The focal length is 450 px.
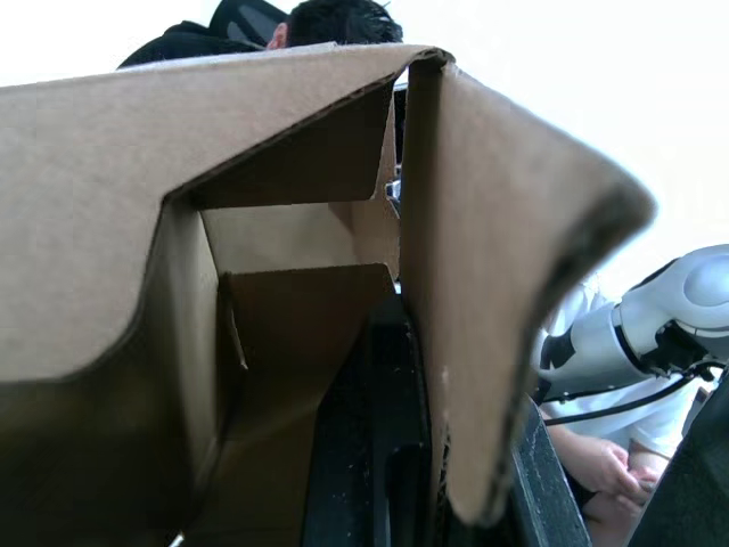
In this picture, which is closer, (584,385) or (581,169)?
(581,169)

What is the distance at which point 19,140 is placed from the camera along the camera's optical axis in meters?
0.098

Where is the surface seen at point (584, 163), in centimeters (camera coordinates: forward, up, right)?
(6.5, 1.6, 3.2)

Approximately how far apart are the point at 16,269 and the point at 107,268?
0.064 ft

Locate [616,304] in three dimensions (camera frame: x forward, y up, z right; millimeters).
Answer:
(343, -25, 193)

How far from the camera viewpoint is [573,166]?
67 millimetres

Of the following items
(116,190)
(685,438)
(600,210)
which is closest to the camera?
(600,210)

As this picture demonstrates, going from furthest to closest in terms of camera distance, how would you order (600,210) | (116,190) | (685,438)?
(685,438)
(116,190)
(600,210)

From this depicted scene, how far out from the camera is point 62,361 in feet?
0.285

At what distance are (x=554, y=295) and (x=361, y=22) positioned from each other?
36.53 inches

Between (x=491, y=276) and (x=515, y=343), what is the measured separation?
16 millimetres

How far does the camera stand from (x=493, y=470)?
8.1cm

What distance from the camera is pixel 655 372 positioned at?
31.8cm

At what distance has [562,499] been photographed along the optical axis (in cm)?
8.0

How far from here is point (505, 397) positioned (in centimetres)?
7.7

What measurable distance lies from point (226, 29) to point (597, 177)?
105.6 centimetres

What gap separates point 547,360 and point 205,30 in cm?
94.8

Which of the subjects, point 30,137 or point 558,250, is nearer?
point 558,250

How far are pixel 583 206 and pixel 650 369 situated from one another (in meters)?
0.320

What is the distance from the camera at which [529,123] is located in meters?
0.081

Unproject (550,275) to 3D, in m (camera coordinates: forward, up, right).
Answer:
(0.065, 0.000, 0.027)

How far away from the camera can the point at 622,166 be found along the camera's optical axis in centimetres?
6.2

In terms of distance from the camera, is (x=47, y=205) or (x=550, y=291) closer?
(x=550, y=291)
